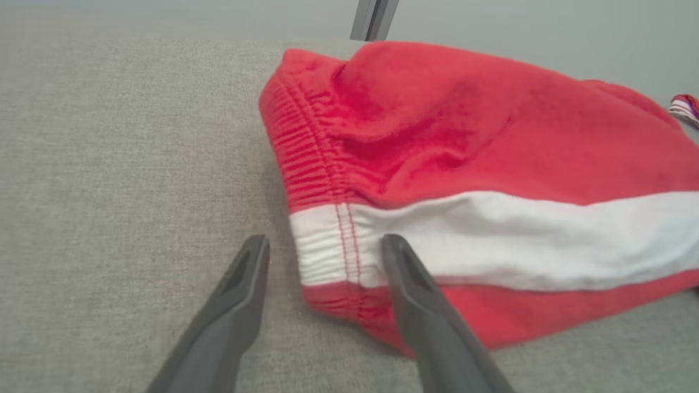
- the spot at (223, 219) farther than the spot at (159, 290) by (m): 0.026
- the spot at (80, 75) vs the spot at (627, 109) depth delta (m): 0.030
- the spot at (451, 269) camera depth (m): 0.105
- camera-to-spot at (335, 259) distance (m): 0.103
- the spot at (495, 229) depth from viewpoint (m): 0.108
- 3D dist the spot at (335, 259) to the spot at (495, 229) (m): 0.050
